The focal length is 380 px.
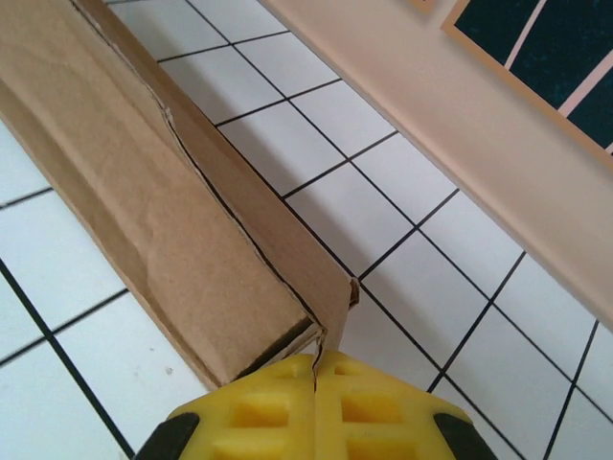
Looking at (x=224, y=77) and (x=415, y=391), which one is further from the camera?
(x=224, y=77)

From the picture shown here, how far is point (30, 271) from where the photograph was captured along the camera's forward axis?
244mm

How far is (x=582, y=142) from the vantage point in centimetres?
37.0

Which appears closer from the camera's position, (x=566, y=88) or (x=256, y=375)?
(x=256, y=375)

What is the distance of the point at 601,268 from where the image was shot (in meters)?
0.410

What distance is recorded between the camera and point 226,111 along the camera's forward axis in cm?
38.0

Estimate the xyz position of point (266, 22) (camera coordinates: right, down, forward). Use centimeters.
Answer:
(-5.1, -27.5, 49.0)

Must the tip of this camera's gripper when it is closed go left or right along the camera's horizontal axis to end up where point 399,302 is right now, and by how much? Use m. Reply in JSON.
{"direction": "right", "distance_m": 0.079}

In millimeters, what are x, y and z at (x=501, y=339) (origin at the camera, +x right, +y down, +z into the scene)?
(178, 96, 342)

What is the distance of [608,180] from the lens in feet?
1.213

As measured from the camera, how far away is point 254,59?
439mm

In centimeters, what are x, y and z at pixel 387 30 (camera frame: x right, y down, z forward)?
(9.7, -24.4, 45.0)

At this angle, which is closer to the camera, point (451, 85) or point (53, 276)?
point (53, 276)

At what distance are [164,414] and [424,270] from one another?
0.810 ft

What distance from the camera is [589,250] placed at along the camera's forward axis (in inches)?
16.17

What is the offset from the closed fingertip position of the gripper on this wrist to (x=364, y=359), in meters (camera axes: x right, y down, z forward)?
(0.042, 0.062, 0.196)

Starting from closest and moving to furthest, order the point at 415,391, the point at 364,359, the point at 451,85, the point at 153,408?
the point at 415,391
the point at 153,408
the point at 364,359
the point at 451,85

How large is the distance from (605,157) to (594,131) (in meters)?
0.028

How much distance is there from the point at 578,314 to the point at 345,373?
42.3 centimetres

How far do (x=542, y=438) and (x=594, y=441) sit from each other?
0.055 m

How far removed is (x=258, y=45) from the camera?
457 mm

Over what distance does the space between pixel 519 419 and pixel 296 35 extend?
499mm

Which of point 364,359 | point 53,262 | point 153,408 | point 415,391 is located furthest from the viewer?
point 364,359

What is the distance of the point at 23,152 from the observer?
0.939 feet

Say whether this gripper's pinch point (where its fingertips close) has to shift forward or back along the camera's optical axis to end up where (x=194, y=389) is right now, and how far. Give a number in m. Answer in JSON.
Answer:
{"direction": "forward", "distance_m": 0.147}

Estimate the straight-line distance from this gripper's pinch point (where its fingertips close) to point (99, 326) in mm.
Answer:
202

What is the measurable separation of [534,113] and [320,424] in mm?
430
